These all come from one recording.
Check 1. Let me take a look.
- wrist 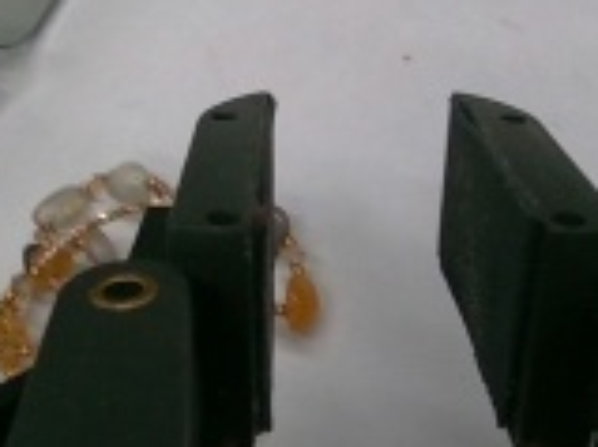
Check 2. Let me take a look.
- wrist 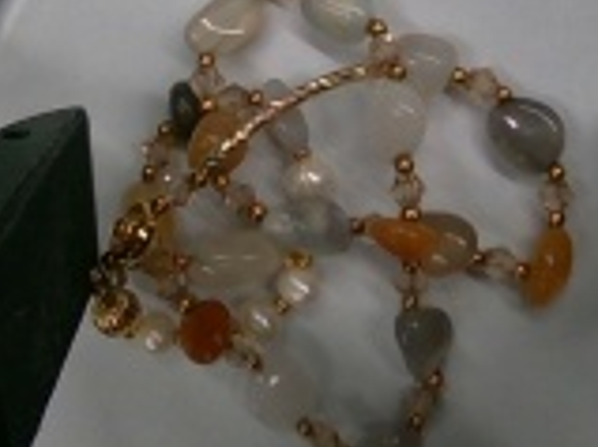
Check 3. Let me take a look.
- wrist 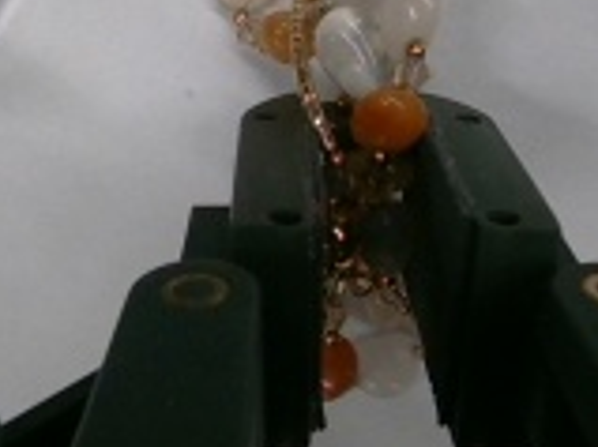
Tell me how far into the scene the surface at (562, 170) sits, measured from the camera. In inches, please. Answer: 4.6
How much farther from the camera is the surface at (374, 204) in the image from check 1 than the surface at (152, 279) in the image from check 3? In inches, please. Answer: 3.2
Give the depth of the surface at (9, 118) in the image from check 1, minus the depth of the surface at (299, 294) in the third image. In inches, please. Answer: 3.8
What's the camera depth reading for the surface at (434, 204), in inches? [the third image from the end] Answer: 6.1
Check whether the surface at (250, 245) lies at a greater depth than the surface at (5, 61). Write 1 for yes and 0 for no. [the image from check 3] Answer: 0
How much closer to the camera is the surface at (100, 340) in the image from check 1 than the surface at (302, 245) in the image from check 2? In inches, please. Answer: 1.5
